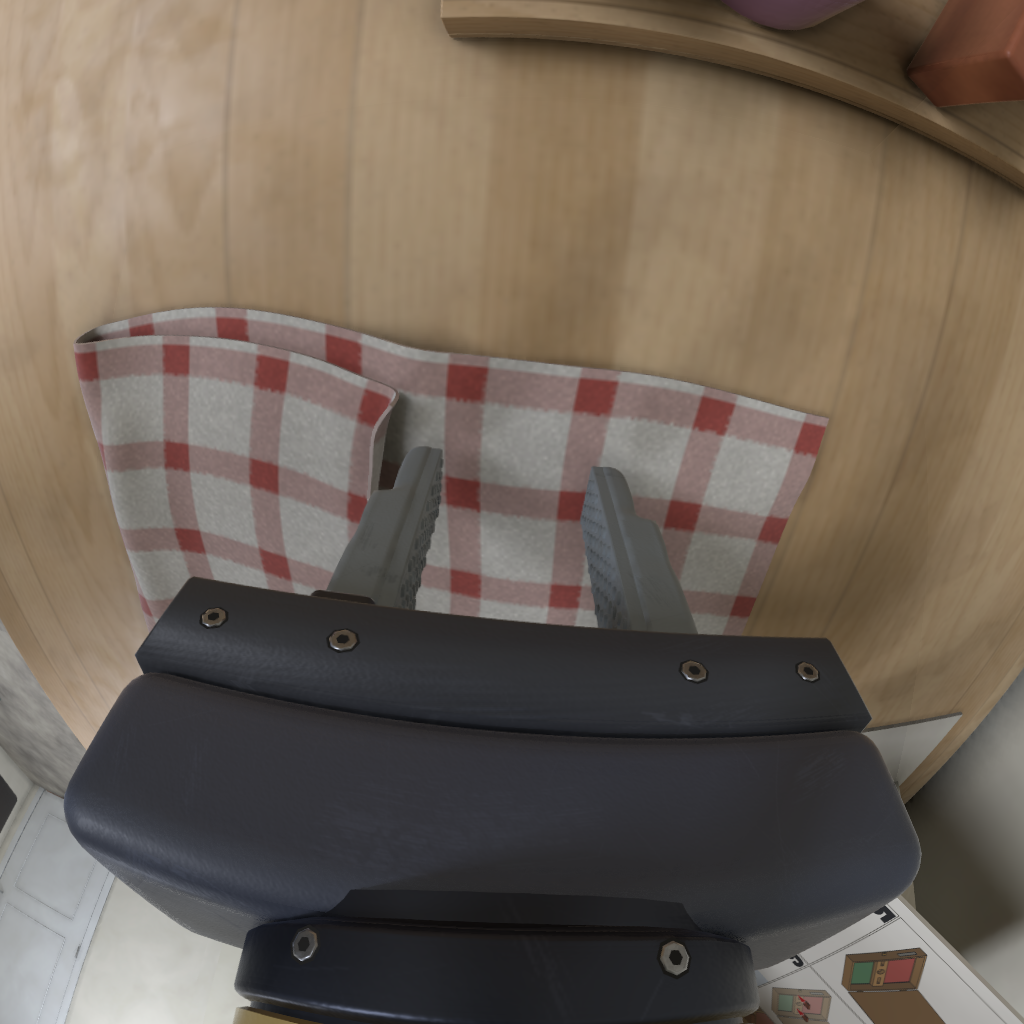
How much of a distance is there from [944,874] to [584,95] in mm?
595

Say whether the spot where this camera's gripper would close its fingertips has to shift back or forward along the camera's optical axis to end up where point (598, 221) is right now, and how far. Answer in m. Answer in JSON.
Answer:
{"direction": "back", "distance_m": 0.028}

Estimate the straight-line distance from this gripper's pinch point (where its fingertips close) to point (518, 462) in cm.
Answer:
1.5

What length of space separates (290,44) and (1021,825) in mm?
607

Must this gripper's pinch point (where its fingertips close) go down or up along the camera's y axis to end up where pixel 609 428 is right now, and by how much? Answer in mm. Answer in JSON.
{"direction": "up", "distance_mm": 19}

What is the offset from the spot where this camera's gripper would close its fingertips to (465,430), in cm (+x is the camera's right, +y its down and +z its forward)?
(-1.6, -1.8, 0.6)

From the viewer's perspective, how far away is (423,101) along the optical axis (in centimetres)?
11.7

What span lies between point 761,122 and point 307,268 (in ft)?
0.48

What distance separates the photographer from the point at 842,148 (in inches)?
4.54

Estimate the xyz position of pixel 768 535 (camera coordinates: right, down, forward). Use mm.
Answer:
(99, 9, 188)

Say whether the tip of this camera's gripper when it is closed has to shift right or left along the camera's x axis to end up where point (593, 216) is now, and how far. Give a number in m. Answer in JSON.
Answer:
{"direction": "right", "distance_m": 0.023}

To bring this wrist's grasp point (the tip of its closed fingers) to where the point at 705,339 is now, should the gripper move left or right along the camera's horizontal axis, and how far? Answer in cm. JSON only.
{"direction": "right", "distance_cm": 6.0}

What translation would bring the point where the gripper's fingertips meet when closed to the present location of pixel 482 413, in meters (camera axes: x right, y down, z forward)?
(-0.010, -0.023, 0.003)

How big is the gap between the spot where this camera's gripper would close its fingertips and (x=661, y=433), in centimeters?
5.2

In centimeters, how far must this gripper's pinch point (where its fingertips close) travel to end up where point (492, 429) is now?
2.0

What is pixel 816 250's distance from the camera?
0.441 feet

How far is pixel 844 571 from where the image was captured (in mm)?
199

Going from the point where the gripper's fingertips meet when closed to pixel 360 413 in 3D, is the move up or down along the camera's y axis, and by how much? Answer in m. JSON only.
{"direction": "up", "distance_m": 0.023}

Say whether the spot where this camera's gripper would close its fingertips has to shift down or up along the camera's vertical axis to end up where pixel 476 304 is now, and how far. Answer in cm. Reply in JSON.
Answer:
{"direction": "up", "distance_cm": 5.3}

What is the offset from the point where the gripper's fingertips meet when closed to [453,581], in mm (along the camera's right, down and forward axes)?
(-23, 35, 38)
